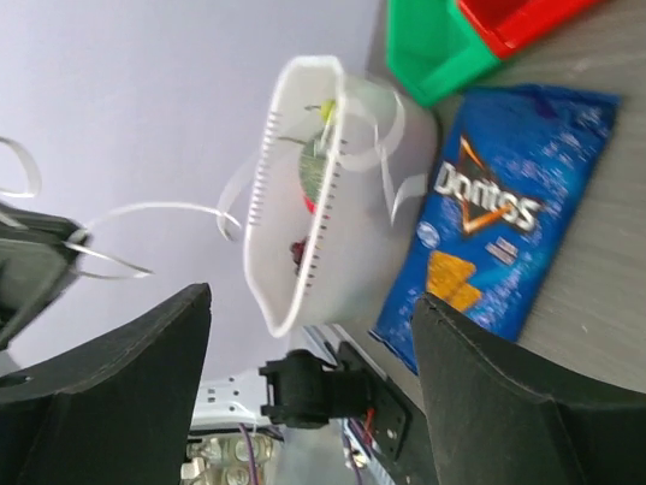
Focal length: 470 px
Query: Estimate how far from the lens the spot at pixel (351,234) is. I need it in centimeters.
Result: Somewhere near 52.1 cm.
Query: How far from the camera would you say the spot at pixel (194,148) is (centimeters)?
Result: 77.2 cm or so.
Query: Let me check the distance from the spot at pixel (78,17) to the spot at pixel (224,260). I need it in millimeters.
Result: Just about 434 mm.
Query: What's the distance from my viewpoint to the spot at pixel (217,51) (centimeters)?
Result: 74.4 cm, roughly.
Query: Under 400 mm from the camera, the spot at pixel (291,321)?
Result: no
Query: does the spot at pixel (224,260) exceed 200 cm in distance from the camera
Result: no
